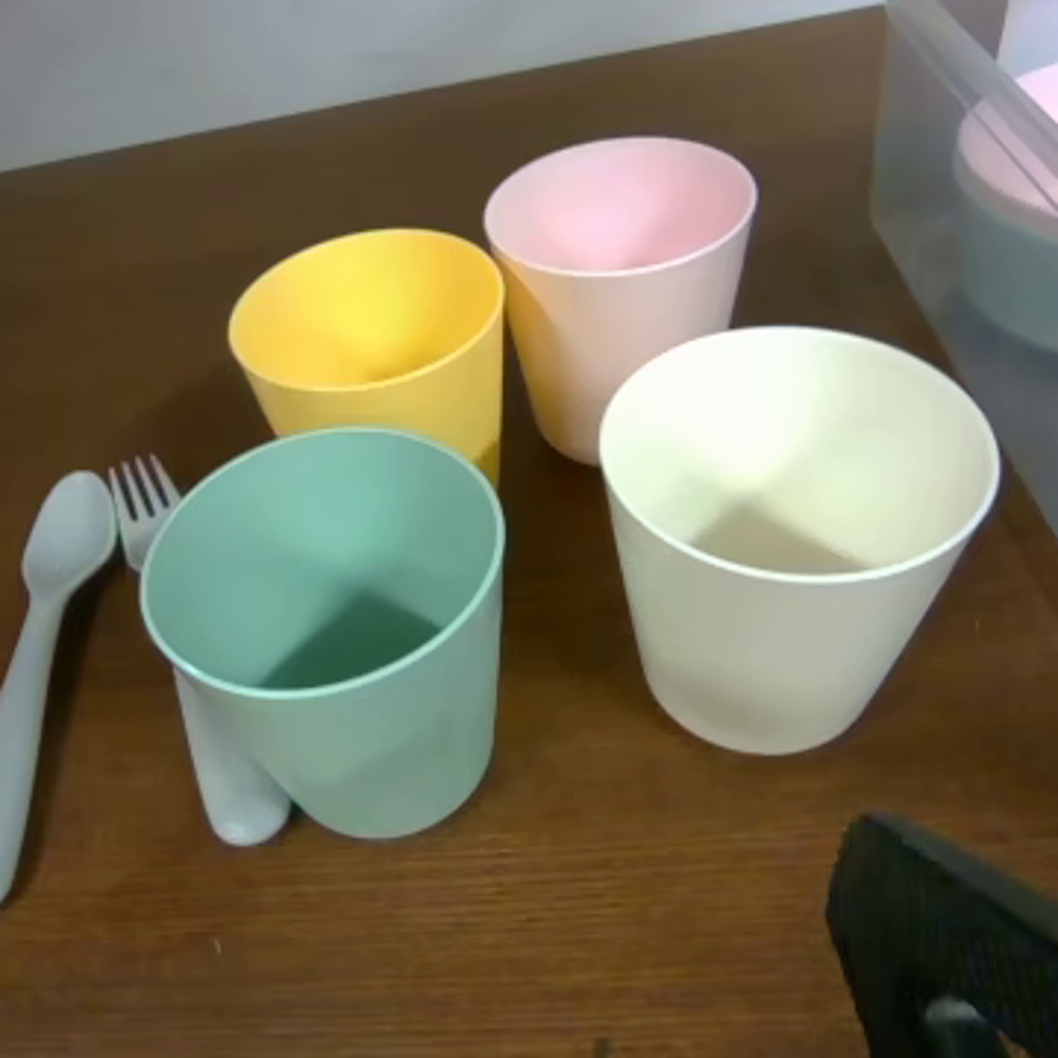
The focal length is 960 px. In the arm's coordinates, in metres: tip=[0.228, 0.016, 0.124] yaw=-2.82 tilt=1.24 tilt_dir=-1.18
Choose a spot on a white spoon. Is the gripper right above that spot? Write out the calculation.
White spoon: pixel (74, 530)
Going straight down, the gripper lands: below the picture
Error right in the picture ≈ -0.135 m
Error up in the picture ≈ 0.189 m
Picture right, in the arm's axes = (cos(yaw), sin(yaw)) = (cos(-2.82), sin(-2.82)) = (-0.949, -0.316)
Picture up, in the arm's axes = (-sin(yaw), cos(yaw)) = (0.316, -0.949)
Move = error right * picture right + error up * picture up = -0.135 * (-0.949, -0.316) + 0.189 * (0.316, -0.949) = (0.188, -0.137) m
Goal = tip + move = (0.228, 0.016) + (0.188, -0.137) = (0.416, -0.121) m
Length of the move = sqrt(0.188^2 + (-0.137)^2) = 0.233 m
Lined up (within 0.02 m)? 0.233 >= 0.02, so no
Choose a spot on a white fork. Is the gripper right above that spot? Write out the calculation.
White fork: pixel (245, 797)
Going straight down, the gripper lands: below the picture
Error right in the picture ≈ -0.063 m
Error up in the picture ≈ 0.084 m
Picture right, in the arm's axes = (cos(yaw), sin(yaw)) = (cos(-2.82), sin(-2.82)) = (-0.949, -0.316)
Picture up, in the arm's axes = (-sin(yaw), cos(yaw)) = (0.316, -0.949)
Move = error right * picture right + error up * picture up = -0.063 * (-0.949, -0.316) + 0.084 * (0.316, -0.949) = (0.086, -0.060) m
Goal = tip + move = (0.228, 0.016) + (0.086, -0.060) = (0.314, -0.044) m
Length of the move = sqrt(0.086^2 + (-0.060)^2) = 0.105 m
Lined up (within 0.02 m)? 0.105 >= 0.02, so no
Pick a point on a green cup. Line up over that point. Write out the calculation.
Green cup: pixel (321, 571)
Going straight down, the gripper lands: below the picture
Error right in the picture ≈ -0.035 m
Error up in the picture ≈ 0.126 m
Picture right, in the arm's axes = (cos(yaw), sin(yaw)) = (cos(-2.82), sin(-2.82)) = (-0.949, -0.316)
Picture up, in the arm's axes = (-sin(yaw), cos(yaw)) = (0.316, -0.949)
Move = error right * picture right + error up * picture up = -0.035 * (-0.949, -0.316) + 0.126 * (0.316, -0.949) = (0.073, -0.109) m
Goal = tip + move = (0.228, 0.016) + (0.073, -0.109) = (0.301, -0.093) m
Length of the move = sqrt(0.073^2 + (-0.109)^2) = 0.131 m
Lined up before the move (within 0.02 m)? 0.131 >= 0.02, so no
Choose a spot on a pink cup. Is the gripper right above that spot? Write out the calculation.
Pink cup: pixel (615, 218)
Going straight down, the gripper lands: below the picture
Error right in the picture ≈ 0.060 m
Error up in the picture ≈ 0.248 m
Picture right, in the arm's axes = (cos(yaw), sin(yaw)) = (cos(-2.82), sin(-2.82)) = (-0.949, -0.316)
Picture up, in the arm's axes = (-sin(yaw), cos(yaw)) = (0.316, -0.949)
Move = error right * picture right + error up * picture up = 0.060 * (-0.949, -0.316) + 0.248 * (0.316, -0.949) = (0.021, -0.254) m
Goal = tip + move = (0.228, 0.016) + (0.021, -0.254) = (0.249, -0.238) m
Length of the move = sqrt(0.021^2 + (-0.254)^2) = 0.255 m
Lined up (within 0.02 m)? 0.255 >= 0.02, so no
